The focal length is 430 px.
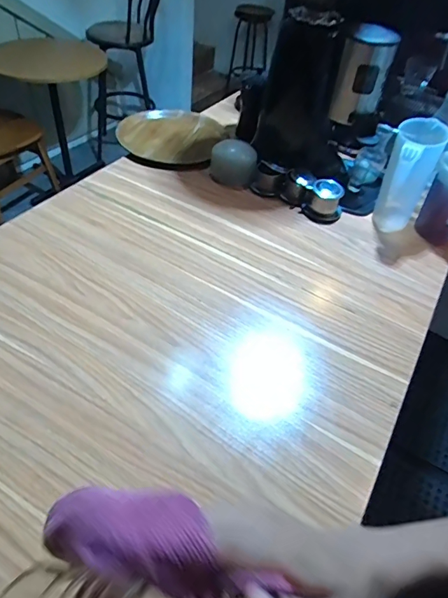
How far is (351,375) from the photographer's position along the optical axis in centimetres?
69.1

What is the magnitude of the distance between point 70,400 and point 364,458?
16.68 inches

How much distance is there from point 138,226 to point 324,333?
443 mm

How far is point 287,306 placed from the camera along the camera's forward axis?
788mm

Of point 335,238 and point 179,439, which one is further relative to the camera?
point 335,238

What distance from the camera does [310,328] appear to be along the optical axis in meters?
0.75

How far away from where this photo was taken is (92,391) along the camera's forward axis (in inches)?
24.84

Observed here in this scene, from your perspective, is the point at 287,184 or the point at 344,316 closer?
the point at 344,316

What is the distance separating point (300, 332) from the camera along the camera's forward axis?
0.74 m

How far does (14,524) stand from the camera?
1.644 ft

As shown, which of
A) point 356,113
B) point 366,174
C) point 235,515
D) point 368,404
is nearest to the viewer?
point 235,515

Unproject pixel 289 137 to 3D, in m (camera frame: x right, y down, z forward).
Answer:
(0.165, -0.408, 1.088)

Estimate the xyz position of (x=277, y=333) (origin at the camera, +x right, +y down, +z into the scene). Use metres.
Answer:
(0.092, 0.059, 0.737)

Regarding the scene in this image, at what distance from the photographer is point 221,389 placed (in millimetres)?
649

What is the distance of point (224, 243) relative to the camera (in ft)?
2.96

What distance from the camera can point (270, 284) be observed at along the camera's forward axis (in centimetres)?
82.0

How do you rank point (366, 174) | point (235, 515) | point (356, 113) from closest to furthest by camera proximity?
point (235, 515), point (356, 113), point (366, 174)

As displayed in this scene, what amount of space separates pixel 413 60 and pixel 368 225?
420mm

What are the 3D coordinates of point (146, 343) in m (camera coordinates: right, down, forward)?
(-0.125, 0.072, 0.695)

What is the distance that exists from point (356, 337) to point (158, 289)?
36.2 cm

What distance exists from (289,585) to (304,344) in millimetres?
535

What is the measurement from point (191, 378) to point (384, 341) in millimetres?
347
